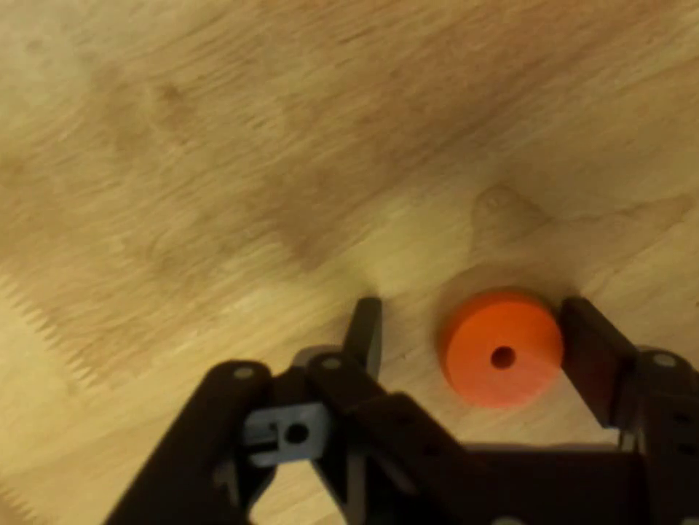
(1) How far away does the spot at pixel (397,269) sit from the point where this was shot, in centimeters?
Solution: around 16.2cm
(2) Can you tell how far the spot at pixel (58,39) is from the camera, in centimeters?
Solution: around 14.4cm
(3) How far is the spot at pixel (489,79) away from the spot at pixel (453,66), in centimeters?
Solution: around 1.1cm
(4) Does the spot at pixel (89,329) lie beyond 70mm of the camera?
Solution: yep
